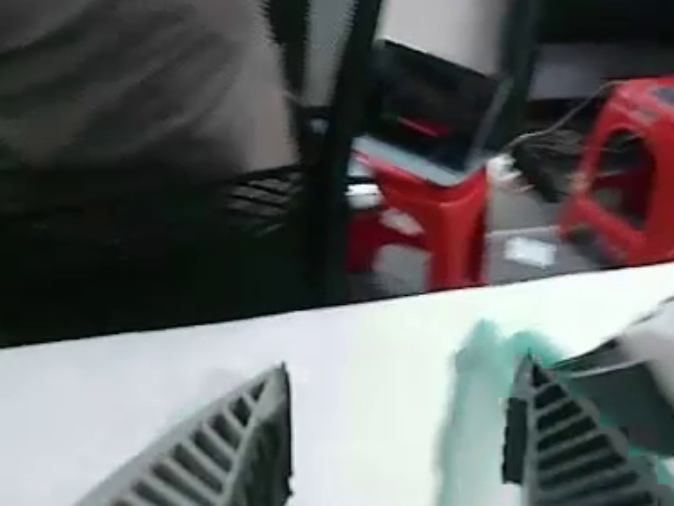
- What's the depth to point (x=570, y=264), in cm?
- approx. 172.6 centimetres
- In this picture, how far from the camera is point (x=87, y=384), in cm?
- approx. 47.3 centimetres
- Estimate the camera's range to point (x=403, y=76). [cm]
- approx. 133.7 centimetres
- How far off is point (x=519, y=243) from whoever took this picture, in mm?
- approx. 1781 millimetres
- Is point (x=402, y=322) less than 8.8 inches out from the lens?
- no
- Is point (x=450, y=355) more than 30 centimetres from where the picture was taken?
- yes
